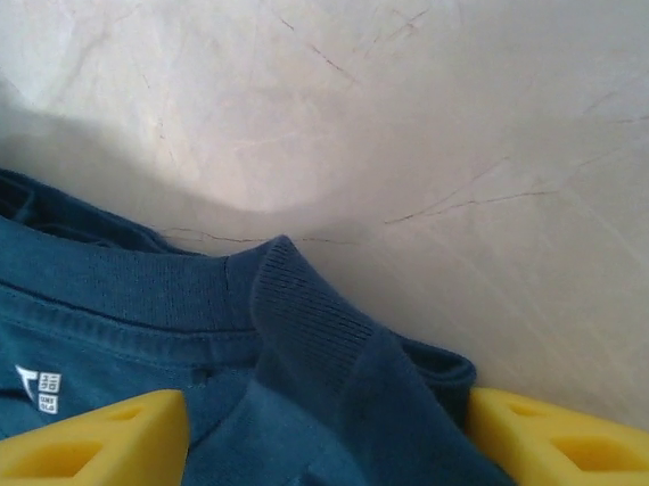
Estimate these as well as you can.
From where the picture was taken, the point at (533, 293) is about 83 millimeters away.
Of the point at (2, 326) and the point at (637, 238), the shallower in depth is the point at (637, 238).
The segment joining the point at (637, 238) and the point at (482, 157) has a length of 28 millimeters.
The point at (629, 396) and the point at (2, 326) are 145 millimeters apart.
